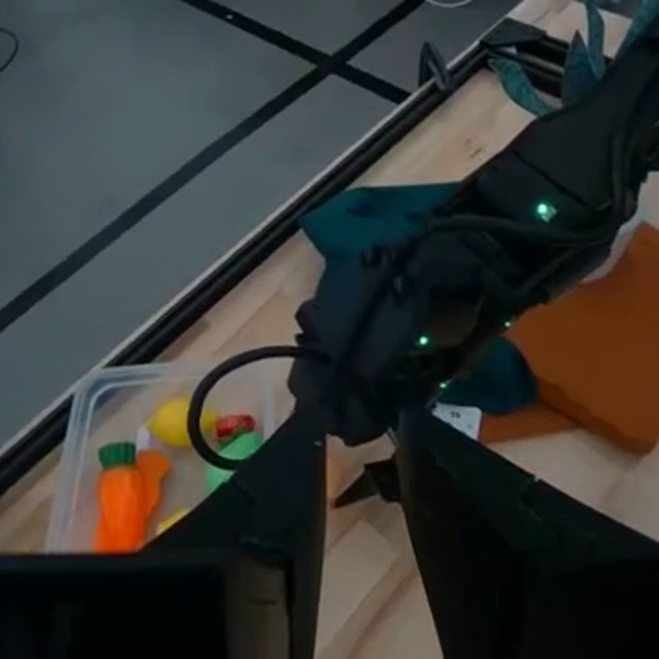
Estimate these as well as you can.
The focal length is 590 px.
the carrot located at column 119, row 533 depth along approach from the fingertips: 29.3 centimetres.
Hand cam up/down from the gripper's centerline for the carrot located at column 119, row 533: Down.
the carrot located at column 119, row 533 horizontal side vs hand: Left.
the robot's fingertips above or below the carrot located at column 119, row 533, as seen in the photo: Above.
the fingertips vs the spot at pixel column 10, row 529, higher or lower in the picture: Higher.
